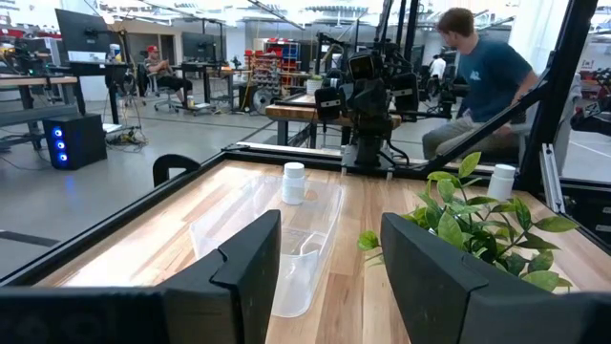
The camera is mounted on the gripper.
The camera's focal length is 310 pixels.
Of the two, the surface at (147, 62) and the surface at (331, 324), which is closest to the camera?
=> The surface at (331, 324).
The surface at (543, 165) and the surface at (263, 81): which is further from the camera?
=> The surface at (263, 81).
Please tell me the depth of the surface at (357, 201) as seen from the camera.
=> About 0.606 meters.
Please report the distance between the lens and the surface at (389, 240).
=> About 0.098 meters.
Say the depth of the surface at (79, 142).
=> About 2.985 meters.
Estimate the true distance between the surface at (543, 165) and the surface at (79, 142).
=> About 3.600 meters.
